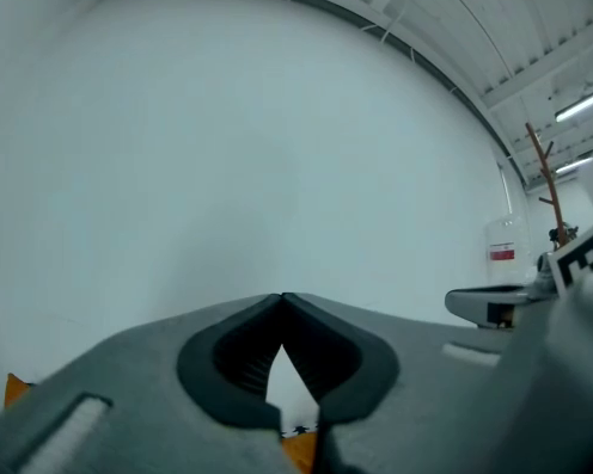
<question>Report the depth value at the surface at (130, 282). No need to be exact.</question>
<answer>Approx. 31 centimeters</answer>
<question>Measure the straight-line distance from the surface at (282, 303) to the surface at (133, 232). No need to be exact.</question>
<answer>Approx. 42 centimeters</answer>
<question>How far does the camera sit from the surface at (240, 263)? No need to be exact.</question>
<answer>Approx. 40 centimeters</answer>
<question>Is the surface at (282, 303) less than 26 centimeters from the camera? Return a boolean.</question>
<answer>True</answer>
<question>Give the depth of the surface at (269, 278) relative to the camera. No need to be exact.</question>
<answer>Approx. 42 centimeters</answer>
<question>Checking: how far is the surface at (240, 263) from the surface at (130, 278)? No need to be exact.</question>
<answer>Approx. 26 centimeters</answer>
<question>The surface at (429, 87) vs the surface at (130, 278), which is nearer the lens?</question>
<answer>The surface at (130, 278)</answer>
